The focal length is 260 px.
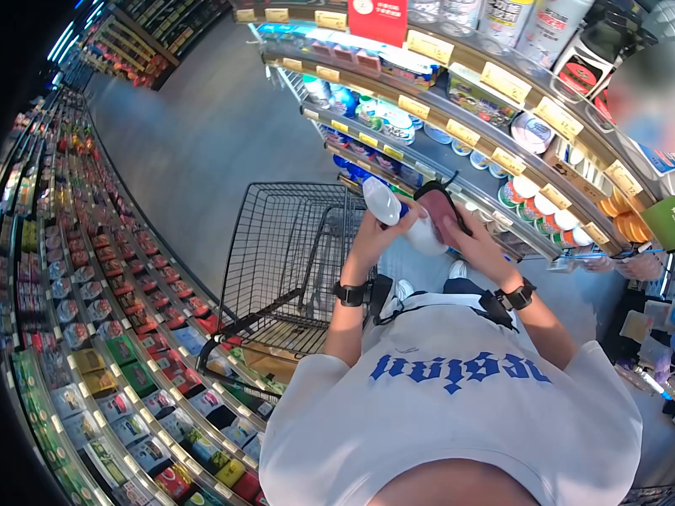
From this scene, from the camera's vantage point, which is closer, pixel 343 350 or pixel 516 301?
pixel 516 301

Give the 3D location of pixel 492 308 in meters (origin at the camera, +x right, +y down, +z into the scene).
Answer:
(0.252, 0.092, 0.365)

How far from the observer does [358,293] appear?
16.58 inches

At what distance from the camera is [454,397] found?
0.730ft

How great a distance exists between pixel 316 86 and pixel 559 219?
75.9 cm

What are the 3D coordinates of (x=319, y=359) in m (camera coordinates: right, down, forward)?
(-0.033, 0.172, 0.397)

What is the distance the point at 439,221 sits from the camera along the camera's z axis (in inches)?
16.09

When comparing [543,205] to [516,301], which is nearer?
[516,301]

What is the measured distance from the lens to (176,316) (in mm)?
1398

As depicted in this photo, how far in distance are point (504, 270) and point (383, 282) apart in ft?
0.667

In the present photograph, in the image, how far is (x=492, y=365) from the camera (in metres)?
0.258

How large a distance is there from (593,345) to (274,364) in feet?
3.136

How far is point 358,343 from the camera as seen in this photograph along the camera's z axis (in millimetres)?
433

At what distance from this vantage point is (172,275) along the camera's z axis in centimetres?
170.1

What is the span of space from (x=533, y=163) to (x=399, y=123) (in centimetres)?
35.1

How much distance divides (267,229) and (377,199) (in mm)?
709

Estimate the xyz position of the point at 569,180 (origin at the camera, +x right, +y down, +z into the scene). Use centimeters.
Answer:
(39.3, -13.4, 30.2)

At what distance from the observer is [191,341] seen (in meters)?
1.336

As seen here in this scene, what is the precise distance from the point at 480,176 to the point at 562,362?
21.54 inches

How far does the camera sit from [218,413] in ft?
3.119
